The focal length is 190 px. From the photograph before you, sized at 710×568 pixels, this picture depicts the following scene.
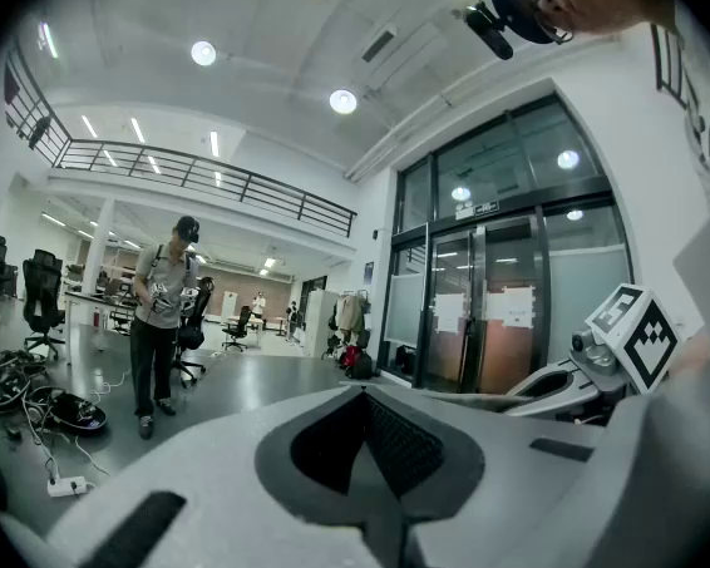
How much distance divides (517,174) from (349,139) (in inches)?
143.73

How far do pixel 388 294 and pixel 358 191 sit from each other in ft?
10.458

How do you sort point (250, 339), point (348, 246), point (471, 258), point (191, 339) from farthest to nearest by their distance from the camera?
point (250, 339) → point (348, 246) → point (471, 258) → point (191, 339)

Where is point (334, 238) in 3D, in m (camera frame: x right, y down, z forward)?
(-0.473, -1.032, 4.257)

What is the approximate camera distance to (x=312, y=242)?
4077 millimetres

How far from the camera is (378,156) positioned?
404.6cm

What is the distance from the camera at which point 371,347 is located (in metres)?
3.532

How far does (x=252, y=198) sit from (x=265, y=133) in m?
1.837

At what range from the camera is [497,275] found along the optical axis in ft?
6.641

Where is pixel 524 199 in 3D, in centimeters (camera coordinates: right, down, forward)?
(208.1, -107.4, 175.6)

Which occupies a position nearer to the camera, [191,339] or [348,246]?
[191,339]

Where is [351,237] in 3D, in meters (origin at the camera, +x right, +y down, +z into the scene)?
(-0.084, -1.198, 4.814)

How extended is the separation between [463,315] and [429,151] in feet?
11.169

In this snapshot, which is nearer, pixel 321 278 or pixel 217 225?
pixel 217 225

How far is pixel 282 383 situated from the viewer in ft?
7.509

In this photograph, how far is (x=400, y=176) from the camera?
4152mm

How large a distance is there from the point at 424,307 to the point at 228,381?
293.5 cm

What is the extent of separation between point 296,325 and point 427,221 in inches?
249.79

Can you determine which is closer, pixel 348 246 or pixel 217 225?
pixel 217 225

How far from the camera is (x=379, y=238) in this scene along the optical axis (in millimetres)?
3842

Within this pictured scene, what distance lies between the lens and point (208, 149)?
4.219 meters

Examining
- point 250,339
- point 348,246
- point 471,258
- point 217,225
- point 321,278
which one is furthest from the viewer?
point 321,278

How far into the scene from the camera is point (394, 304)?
11.772 feet
